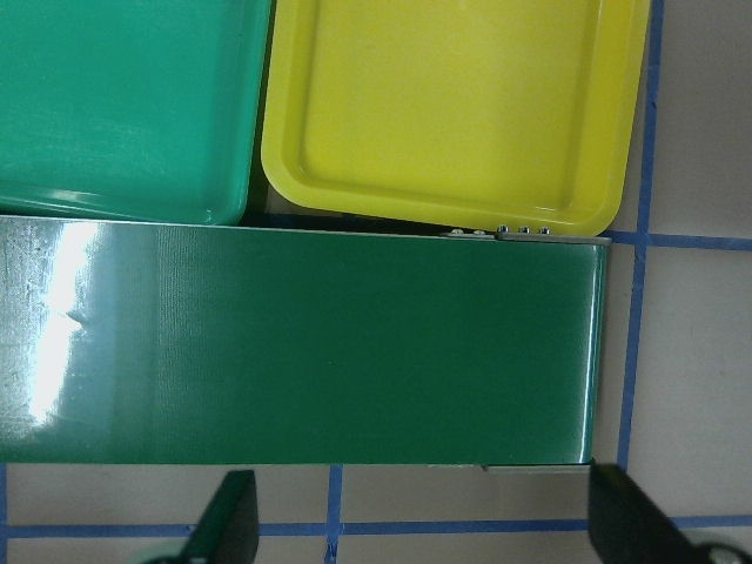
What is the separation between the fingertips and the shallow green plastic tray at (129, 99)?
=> ~0.346 m
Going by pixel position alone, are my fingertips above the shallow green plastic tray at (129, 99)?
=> no
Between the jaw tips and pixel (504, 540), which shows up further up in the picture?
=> the jaw tips
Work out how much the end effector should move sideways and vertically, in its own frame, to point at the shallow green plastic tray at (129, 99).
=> left: 0.188 m, up: 0.161 m
